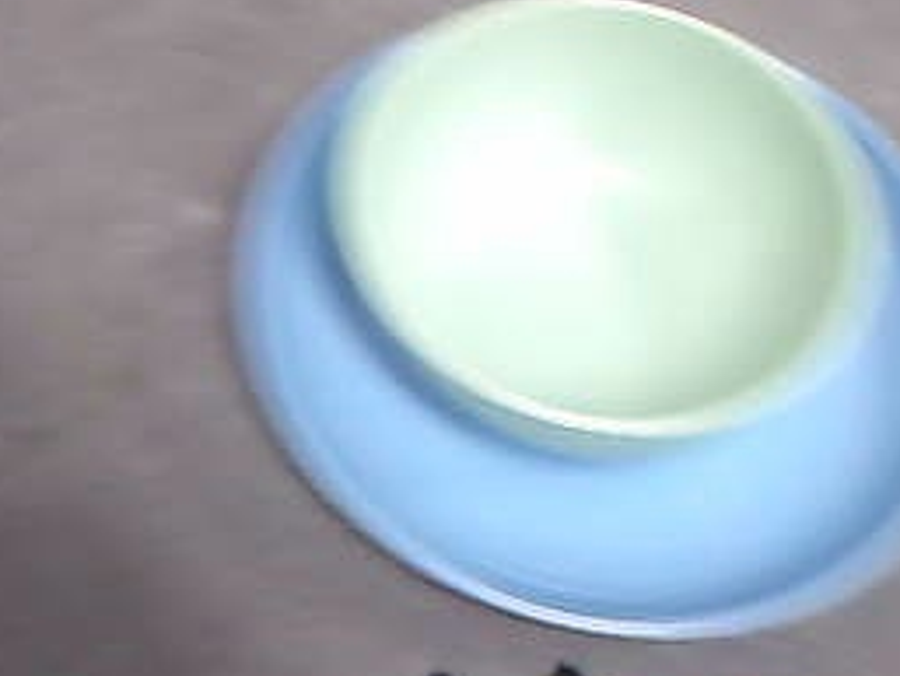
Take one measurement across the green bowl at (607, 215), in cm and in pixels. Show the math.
True span ≈ 14.3 cm
Opposite edges: (391, 50), (812, 376)
Span in pixels = √((812 − 391)² + (376 − 50)²) = 532 px
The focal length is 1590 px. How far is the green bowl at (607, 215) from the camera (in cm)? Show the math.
Distance = focal length × true span ÷ span in pixels = 1590 × 14.3 ÷ 532 = 42.7 cm
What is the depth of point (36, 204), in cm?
45.7
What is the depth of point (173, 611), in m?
0.397
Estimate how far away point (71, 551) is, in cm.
40.4
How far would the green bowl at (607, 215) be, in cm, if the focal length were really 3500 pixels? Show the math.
Distance = focal length × true span ÷ span in pixels = 3500 × 14.3 ÷ 532 = 94.1 cm
